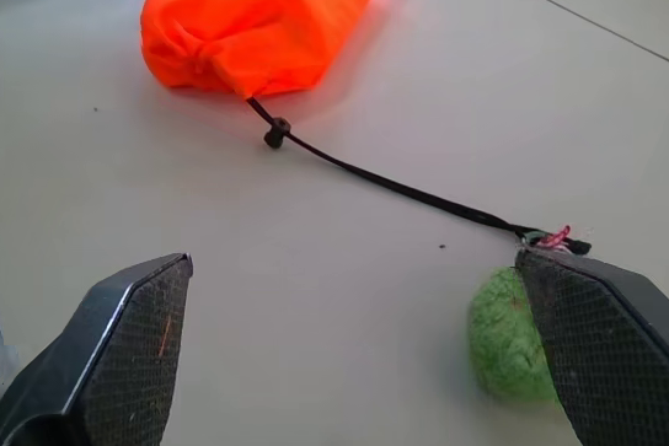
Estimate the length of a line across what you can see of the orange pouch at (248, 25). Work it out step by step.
Actual span ≈ 12.1 cm
Edges: (142, 25), (354, 25)
Apparent span = 354 - 142 = 212 px
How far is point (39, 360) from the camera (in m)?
0.062
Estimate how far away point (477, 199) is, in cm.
22.0
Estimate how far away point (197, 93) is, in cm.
26.6
